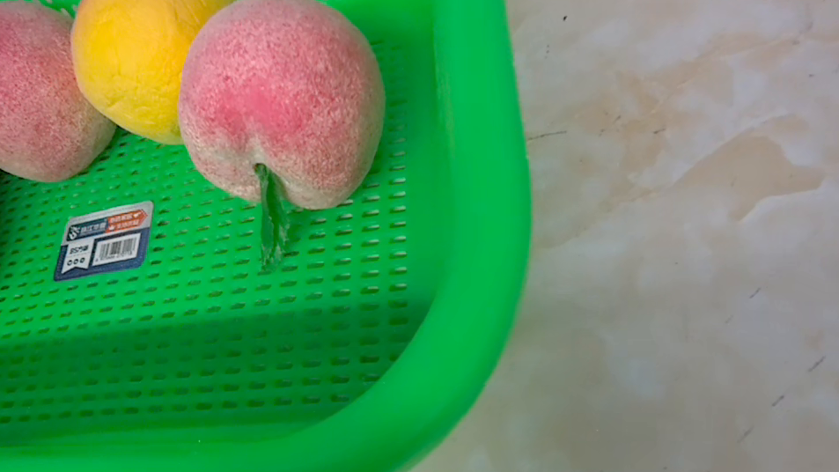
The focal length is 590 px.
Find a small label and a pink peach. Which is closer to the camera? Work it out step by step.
Small label: at (106, 239), depth: about 29.9 cm
Pink peach: at (283, 92), depth: about 20.5 cm
Comparison: 20.5 < 29.9
Closer: pink peach
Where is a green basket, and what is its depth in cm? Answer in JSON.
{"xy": [195, 389], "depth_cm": 25.0}
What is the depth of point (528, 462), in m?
0.197
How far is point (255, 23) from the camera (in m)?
0.210
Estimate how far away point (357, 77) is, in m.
0.217
